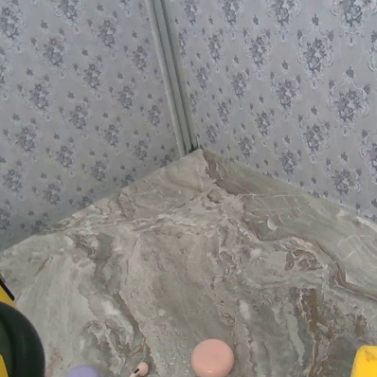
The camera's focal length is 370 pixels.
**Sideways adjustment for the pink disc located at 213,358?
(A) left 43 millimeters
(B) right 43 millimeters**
(B)

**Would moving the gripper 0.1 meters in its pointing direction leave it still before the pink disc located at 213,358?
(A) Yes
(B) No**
(A)

